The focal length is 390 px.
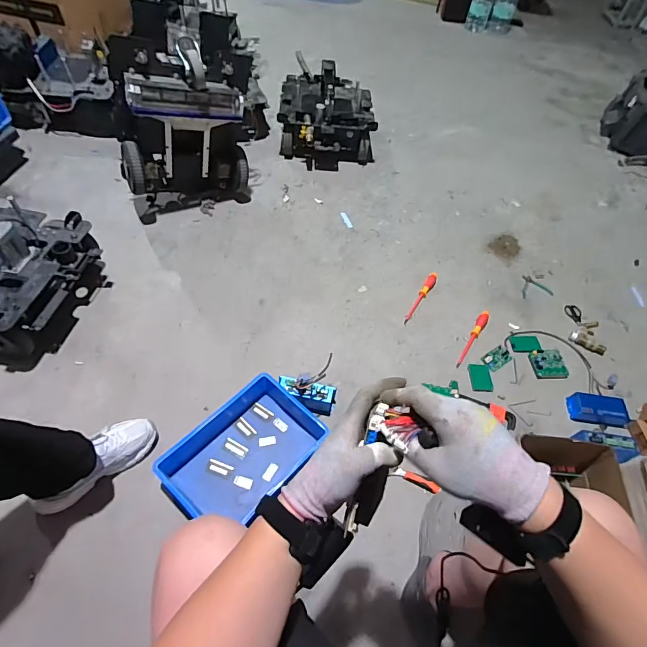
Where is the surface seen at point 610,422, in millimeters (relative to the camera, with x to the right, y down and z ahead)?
(845, 292, 1098)

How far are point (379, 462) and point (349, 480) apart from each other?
0.03 m

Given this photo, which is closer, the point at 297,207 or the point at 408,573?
the point at 408,573

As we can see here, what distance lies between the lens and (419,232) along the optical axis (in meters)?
1.57

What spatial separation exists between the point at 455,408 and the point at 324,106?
1636 mm

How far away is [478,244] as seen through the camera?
5.098ft

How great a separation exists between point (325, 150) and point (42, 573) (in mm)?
1704

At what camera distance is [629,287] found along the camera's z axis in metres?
1.42

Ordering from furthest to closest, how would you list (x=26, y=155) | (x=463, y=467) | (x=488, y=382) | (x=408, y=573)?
(x=26, y=155)
(x=488, y=382)
(x=408, y=573)
(x=463, y=467)

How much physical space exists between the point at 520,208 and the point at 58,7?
2324 mm

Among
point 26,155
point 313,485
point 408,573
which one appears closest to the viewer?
point 313,485

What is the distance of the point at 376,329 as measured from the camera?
1.28 m

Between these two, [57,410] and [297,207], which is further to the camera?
[297,207]

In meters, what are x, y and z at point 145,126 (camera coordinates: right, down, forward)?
(-0.613, -0.681, 1.394)

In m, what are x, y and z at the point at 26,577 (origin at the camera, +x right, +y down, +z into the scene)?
(-0.623, 0.535, 0.821)

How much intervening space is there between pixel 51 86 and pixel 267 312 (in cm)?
141.9

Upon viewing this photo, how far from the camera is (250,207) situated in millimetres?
1582

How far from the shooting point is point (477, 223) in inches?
63.88

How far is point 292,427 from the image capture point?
104.9 centimetres

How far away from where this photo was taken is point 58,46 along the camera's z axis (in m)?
1.90

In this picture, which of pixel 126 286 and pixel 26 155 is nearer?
pixel 126 286

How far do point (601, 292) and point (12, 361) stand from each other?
1.94 meters

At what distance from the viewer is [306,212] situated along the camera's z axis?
1.59 meters
